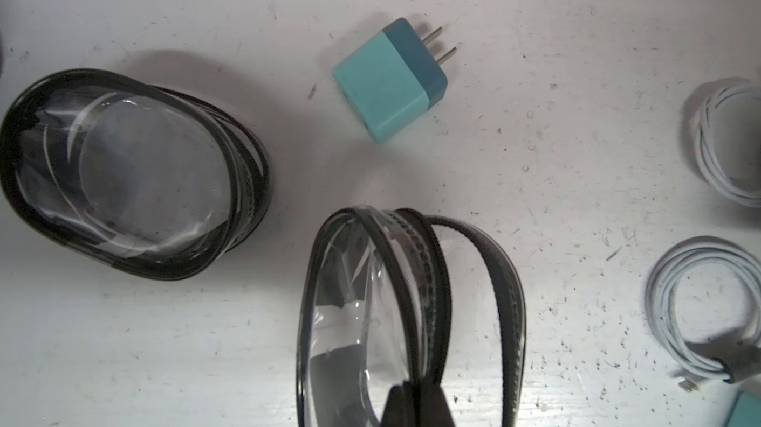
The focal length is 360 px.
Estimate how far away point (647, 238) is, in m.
0.207
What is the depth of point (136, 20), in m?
0.198
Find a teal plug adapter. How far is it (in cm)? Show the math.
Pixel: (391, 78)
Opposite edges: (373, 36), (426, 109)
Size in pixels = √((426 - 373)² + (109 - 36)²) = 90 px
Physical size ≈ 4.2 cm
Distance from the camera = focal length · physical size / size in pixels = 360 · 4.2 / 90 = 16.8 cm
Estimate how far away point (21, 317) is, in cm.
18.3
